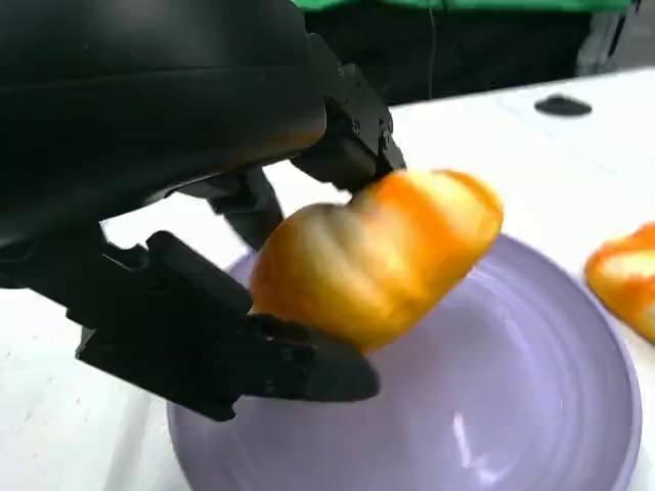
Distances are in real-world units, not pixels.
**Tell me the distance between the point at (x=505, y=476) and the point at (x=608, y=235).**
18cm

**Identify whichever of the point at (x=505, y=476) and the point at (x=608, y=235) lies farther from the camera.**
The point at (x=608, y=235)

**Where along the depth axis is the point at (x=147, y=229), counting from the camera?**
31cm

**depth of the point at (x=585, y=228)**
26cm

**Is the camera closer to the point at (x=514, y=477) than to the point at (x=422, y=97)? True or false?**
True

